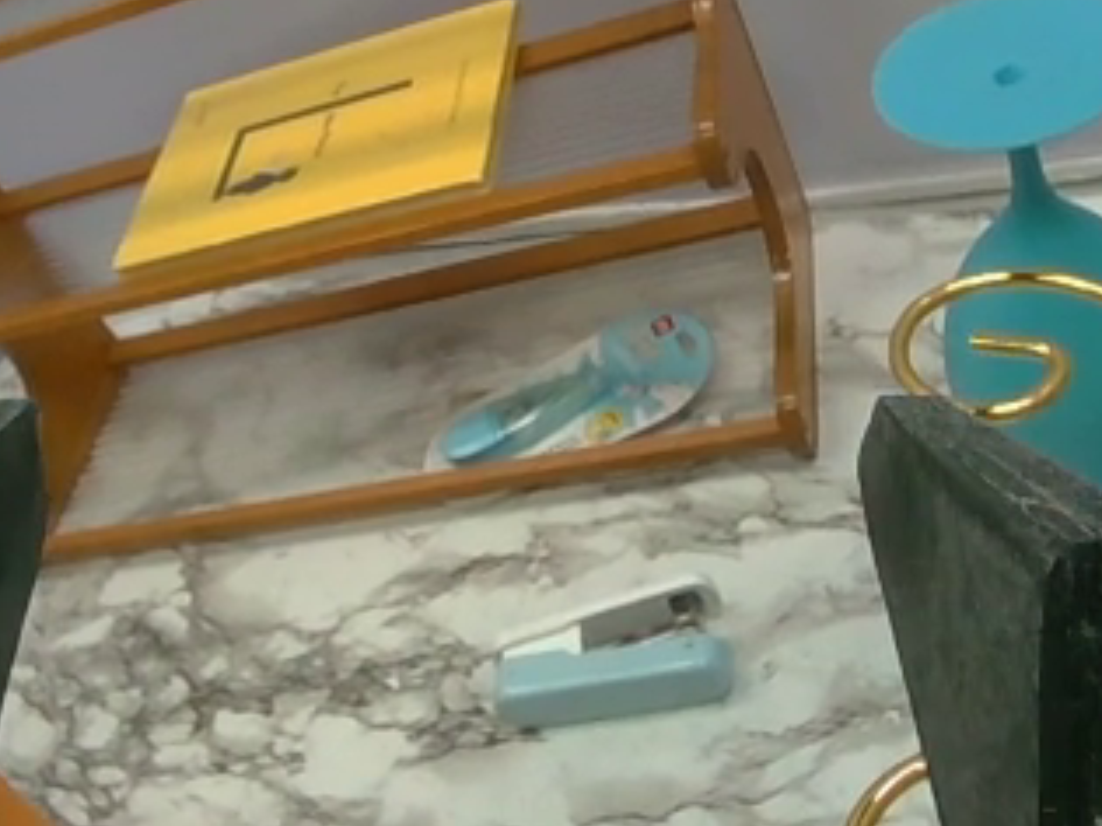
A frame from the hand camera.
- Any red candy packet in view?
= no
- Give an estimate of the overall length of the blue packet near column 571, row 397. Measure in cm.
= 15.8
